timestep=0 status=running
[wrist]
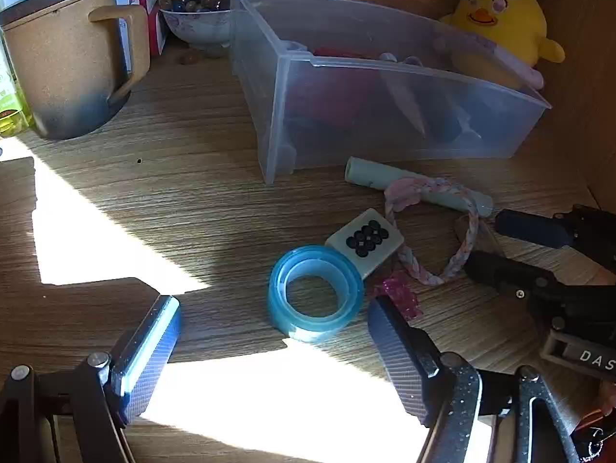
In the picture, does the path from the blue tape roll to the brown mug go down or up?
up
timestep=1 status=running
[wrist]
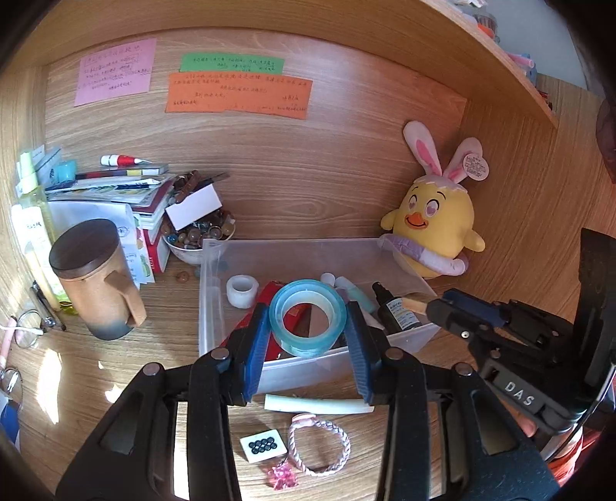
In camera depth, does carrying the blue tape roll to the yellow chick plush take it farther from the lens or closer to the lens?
farther
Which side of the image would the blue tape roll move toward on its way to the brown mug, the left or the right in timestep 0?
left
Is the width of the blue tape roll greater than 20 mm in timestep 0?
Yes.
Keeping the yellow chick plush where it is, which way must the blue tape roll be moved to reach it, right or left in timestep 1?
right
